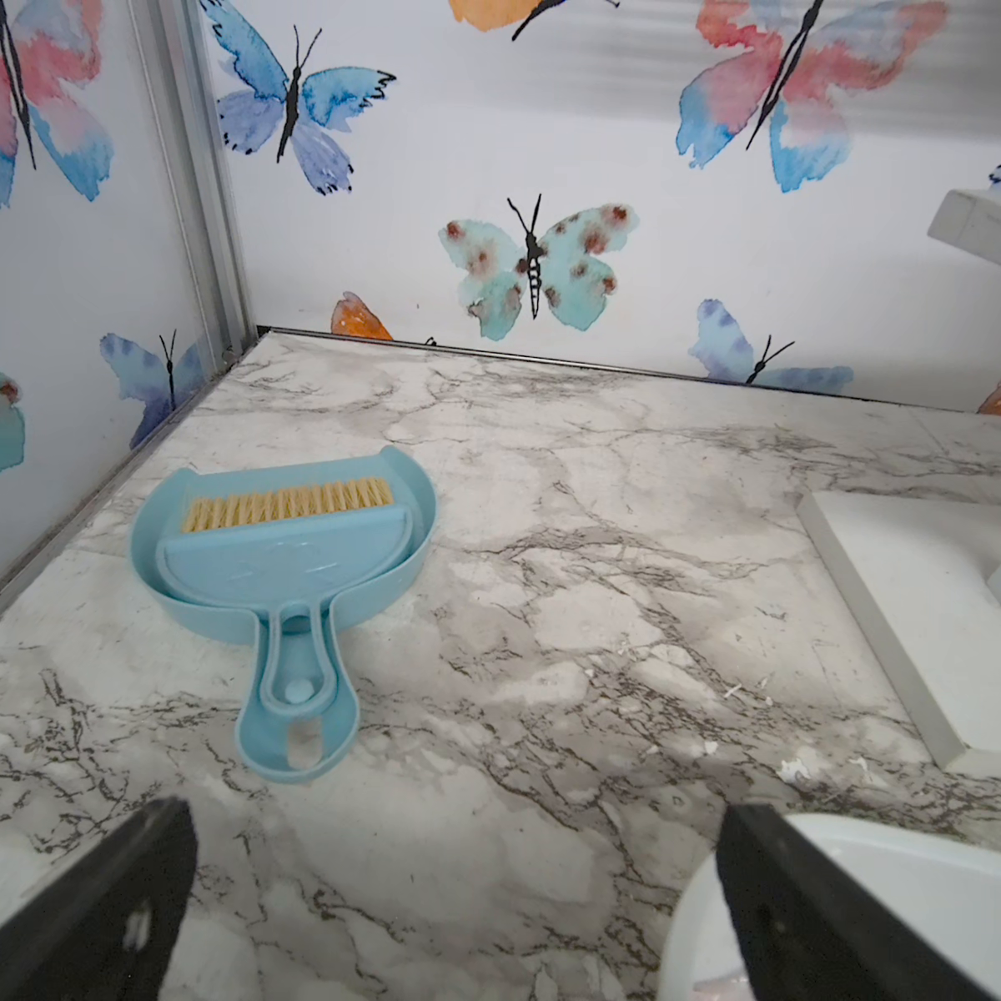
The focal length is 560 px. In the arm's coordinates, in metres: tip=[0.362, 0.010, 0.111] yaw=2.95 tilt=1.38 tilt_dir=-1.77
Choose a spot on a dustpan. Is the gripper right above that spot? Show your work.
Dustpan: at (224, 626)
Spot straight below the gripper: below the picture
Error right in the picture ≈ -0.090 m
Error up in the picture ≈ 0.111 m
Picture right, in the arm's axes = (cos(yaw), sin(yaw)) = (cos(2.95), sin(2.95)) = (-0.982, 0.190)
Picture up, in the arm's axes = (-sin(yaw), cos(yaw)) = (-0.190, -0.982)
Move = error right · picture right + error up · picture up = -0.090 · (-0.982, 0.190) + 0.111 · (-0.190, -0.982) = (0.067, -0.126) m
Goal = tip + move = (0.362, 0.010) + (0.067, -0.126) = (0.429, -0.116) m
Distance to move = √(0.067² + (-0.126)²) = 0.143 m
Lined up (within 0.02 m)? 0.143 ≥ 0.02, so no
